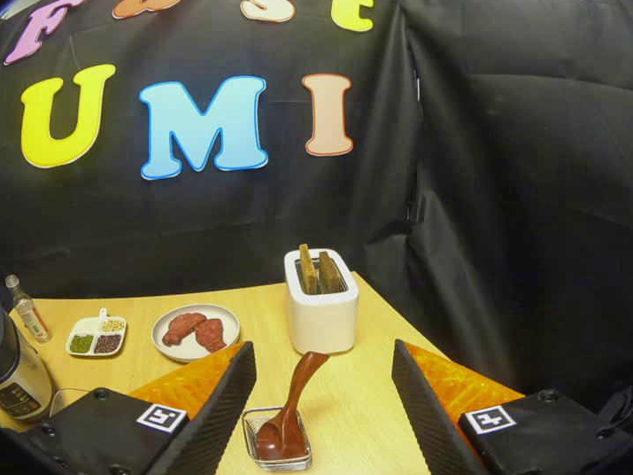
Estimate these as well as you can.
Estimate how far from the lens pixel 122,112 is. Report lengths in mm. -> 585 millimeters
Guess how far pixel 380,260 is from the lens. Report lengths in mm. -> 1038 millimeters
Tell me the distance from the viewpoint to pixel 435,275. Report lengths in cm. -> 90.4 centimeters
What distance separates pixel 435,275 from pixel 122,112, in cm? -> 113.8 centimeters
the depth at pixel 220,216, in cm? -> 79.5 centimeters
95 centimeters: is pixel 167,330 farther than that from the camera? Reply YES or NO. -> NO
